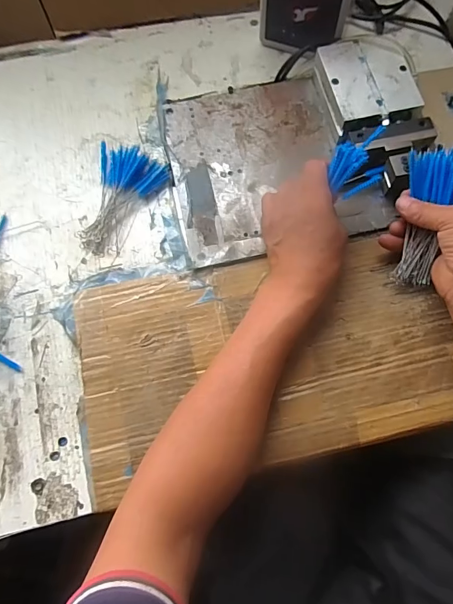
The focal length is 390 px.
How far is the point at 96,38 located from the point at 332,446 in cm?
60.9

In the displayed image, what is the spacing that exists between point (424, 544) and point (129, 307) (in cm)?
40.6

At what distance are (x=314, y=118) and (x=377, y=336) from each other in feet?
0.917

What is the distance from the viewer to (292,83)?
19.82 inches

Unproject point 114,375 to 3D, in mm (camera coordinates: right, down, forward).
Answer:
(-114, 75, 405)

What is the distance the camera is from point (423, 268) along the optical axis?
0.403 meters

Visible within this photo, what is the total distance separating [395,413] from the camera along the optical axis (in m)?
0.383

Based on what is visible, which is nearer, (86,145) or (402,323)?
(402,323)

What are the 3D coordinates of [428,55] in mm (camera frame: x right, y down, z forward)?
(277, -337, 519)

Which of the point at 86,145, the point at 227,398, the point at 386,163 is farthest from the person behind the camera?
the point at 86,145

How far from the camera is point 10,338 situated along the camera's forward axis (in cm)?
42.3

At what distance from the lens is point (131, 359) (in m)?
0.408

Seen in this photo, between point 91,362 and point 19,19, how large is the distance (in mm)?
483

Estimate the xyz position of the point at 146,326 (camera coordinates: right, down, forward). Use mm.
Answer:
(-85, 26, 417)

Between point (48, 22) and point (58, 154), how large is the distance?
20.6 centimetres

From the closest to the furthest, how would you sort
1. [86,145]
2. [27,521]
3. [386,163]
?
1. [27,521]
2. [386,163]
3. [86,145]

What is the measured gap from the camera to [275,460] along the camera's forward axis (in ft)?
1.202

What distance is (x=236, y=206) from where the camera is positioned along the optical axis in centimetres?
44.8

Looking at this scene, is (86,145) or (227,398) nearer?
(227,398)

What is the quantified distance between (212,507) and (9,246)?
1.177 ft

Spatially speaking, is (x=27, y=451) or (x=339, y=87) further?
(x=339, y=87)

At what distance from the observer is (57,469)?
384mm

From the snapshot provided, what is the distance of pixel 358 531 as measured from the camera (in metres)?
0.431
